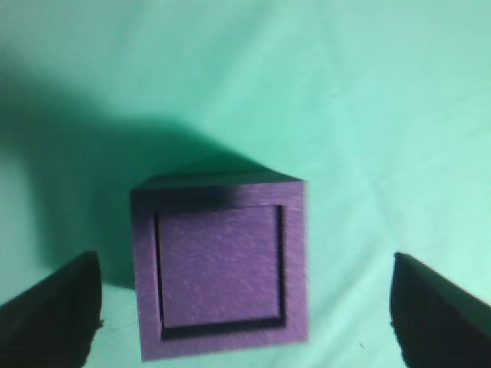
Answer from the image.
I need to line up with the cube block at (218, 264). How far sideways? 1.2 cm to the left
How deep is the cube block at (218, 264) relative to the fingertips, in the gripper's pointing direction? around 4.8 cm
Robot, how far up or down in your own frame do you need to shift to line up with the cube block at (218, 264)? 4.4 cm down
